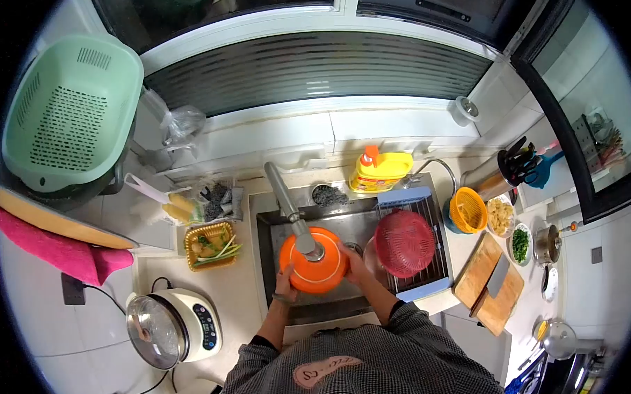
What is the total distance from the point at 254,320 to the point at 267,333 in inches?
6.30

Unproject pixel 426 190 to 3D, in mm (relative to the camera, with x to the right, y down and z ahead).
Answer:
(414, -28, 728)

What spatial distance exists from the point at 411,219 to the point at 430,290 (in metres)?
0.264

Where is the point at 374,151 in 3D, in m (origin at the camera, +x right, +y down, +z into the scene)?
(0.136, -0.107, 0.481)

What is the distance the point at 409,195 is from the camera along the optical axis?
2.372 feet

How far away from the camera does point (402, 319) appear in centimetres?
37.1

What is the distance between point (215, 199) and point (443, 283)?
817 mm

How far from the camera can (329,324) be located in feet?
1.784

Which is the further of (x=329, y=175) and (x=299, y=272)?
(x=329, y=175)

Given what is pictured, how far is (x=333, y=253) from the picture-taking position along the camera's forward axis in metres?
0.581

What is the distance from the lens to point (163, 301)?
0.559 metres

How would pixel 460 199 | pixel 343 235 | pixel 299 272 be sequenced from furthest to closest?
1. pixel 343 235
2. pixel 460 199
3. pixel 299 272

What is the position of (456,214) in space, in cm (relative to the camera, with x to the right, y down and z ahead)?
(45.5, 5.4, 58.9)

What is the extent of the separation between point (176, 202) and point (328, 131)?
464 mm

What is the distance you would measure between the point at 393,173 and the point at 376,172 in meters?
0.049

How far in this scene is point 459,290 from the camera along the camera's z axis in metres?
0.575

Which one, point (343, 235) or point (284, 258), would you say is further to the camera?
point (343, 235)

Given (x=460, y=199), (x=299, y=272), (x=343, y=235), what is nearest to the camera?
(x=299, y=272)

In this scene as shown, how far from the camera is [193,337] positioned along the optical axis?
1.573 feet

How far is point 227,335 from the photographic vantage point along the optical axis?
21.80 inches

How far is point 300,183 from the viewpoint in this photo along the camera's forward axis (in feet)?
2.288

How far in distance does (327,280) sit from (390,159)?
14.21 inches
